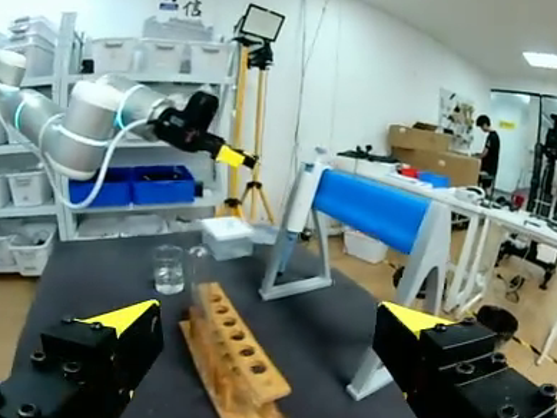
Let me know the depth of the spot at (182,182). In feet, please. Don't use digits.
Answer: six feet
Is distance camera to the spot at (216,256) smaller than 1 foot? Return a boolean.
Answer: false
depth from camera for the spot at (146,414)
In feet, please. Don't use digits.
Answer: one foot
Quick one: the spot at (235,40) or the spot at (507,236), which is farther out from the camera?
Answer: the spot at (507,236)
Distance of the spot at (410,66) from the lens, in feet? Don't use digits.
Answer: eleven feet
